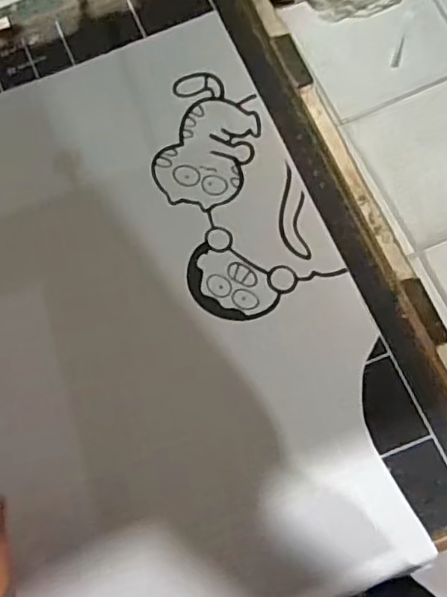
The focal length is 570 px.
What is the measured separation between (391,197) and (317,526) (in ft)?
3.827

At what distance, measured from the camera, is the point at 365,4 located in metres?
1.719

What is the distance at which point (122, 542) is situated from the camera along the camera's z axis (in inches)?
23.72

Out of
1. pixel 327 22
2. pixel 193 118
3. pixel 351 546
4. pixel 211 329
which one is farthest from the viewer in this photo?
pixel 327 22

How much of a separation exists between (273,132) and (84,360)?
0.368 meters

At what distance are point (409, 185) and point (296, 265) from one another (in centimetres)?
102.8

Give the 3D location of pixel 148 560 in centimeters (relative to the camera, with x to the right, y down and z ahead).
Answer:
(-8.2, 28.8, 60.0)

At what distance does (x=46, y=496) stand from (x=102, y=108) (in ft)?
1.591

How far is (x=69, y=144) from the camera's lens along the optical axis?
2.383ft

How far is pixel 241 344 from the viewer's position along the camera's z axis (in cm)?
67.3

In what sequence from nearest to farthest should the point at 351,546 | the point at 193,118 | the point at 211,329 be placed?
the point at 351,546, the point at 211,329, the point at 193,118

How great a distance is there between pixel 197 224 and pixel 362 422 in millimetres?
301

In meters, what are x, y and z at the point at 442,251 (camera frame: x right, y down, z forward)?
(0.537, -0.110, 1.535)

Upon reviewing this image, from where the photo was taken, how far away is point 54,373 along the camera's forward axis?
649 mm

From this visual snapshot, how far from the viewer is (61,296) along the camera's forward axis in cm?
67.5

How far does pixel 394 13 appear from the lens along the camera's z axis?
1680mm

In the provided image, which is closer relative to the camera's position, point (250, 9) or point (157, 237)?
point (157, 237)

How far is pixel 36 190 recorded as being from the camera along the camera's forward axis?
0.711m

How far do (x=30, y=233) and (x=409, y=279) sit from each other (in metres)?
0.458

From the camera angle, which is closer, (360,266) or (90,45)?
(360,266)

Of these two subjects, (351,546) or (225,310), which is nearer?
(351,546)

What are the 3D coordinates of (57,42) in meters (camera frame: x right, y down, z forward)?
(-0.222, -0.336, 0.769)

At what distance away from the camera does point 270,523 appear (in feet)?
2.024
